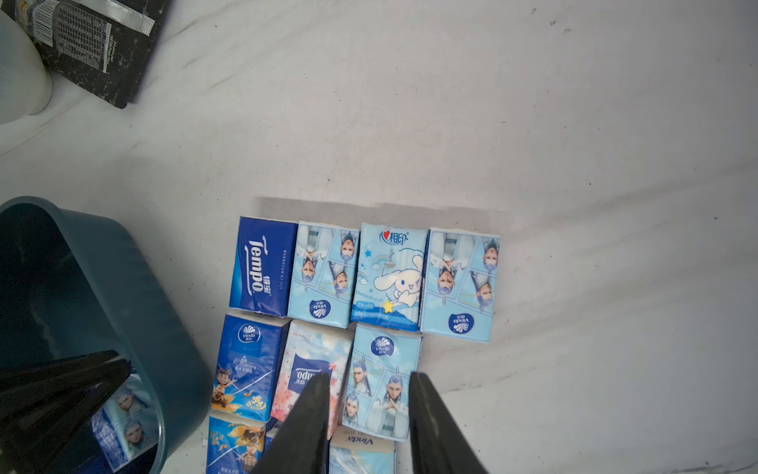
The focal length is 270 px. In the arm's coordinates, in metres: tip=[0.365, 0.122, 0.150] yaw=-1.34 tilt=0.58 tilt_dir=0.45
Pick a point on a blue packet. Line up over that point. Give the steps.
Blue packet: pixel (391, 259)
Going straight down, the gripper lands at: (389, 323)
Error right in the picture ≈ 0.001 m
Error up in the picture ≈ 0.045 m
Picture right, in the arm's axes = (cos(yaw), sin(yaw)) = (cos(-1.34), sin(-1.34)) = (0.229, -0.973)
Picture up, in the arm's axes = (-sin(yaw), cos(yaw)) = (0.973, 0.229)
Move = error right × picture right + error up × picture up = 0.001 × (0.229, -0.973) + 0.045 × (0.973, 0.229) = (0.044, 0.009) m
Target = tip + move = (0.365, 0.122) + (0.044, 0.009) = (0.409, 0.131) m
Length of the move = √(0.044² + 0.009²) = 0.045 m
Lined up before the move (within 0.02 m)? 0.045 ≥ 0.02, so no
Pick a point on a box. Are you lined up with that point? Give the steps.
Box: pixel (462, 254)
Going straight down, the gripper lands at: (389, 323)
Error right in the picture ≈ 0.054 m
Error up in the picture ≈ 0.049 m
Picture right, in the arm's axes = (cos(yaw), sin(yaw)) = (cos(-1.34), sin(-1.34)) = (0.229, -0.973)
Picture up, in the arm's axes = (-sin(yaw), cos(yaw)) = (0.973, 0.229)
Move = error right × picture right + error up × picture up = 0.054 × (0.229, -0.973) + 0.049 × (0.973, 0.229) = (0.060, -0.041) m
Target = tip + move = (0.365, 0.122) + (0.060, -0.041) = (0.425, 0.081) m
Length of the move = √(0.060² + (-0.041)²) = 0.073 m
Lined up (within 0.02 m)? 0.073 ≥ 0.02, so no
